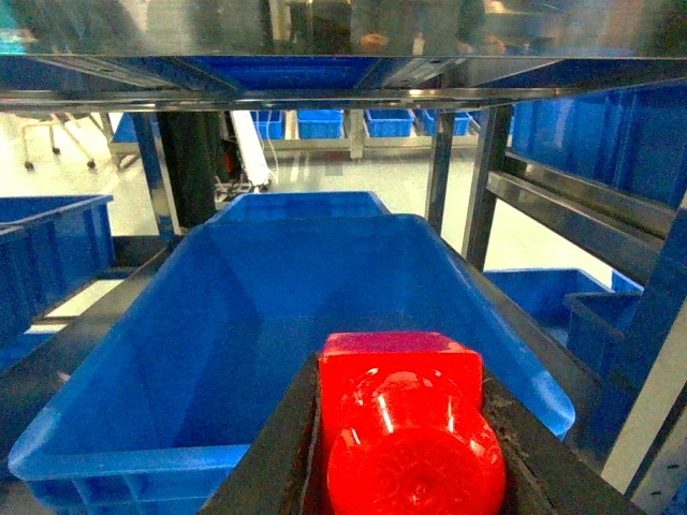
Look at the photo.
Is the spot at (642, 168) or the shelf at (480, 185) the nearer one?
the spot at (642, 168)
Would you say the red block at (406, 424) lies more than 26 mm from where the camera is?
yep
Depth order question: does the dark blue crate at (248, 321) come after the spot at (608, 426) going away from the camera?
yep
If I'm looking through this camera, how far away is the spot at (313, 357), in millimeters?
roughly 87 mm
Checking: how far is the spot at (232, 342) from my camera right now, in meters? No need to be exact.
roughly 0.62 m
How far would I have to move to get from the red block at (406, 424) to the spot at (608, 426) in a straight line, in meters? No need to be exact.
roughly 0.44 m
